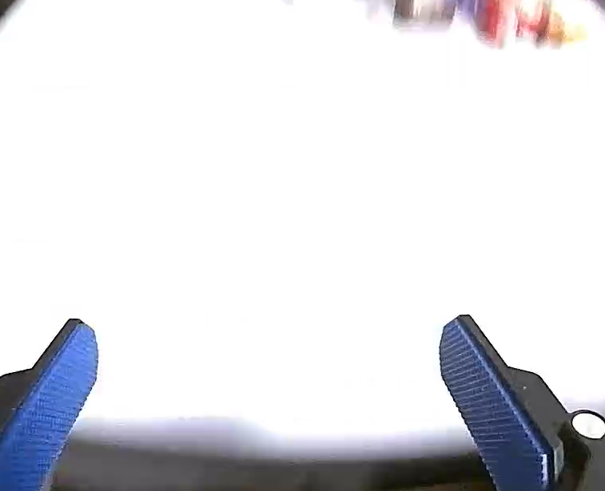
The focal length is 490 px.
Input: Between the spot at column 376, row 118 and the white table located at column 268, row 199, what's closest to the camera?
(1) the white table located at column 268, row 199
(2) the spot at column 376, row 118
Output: (1) the white table located at column 268, row 199
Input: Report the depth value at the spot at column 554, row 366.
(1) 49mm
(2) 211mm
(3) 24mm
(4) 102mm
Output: (2) 211mm
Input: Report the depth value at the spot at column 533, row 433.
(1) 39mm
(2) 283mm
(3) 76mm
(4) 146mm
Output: (3) 76mm
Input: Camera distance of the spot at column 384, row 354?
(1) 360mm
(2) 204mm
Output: (2) 204mm
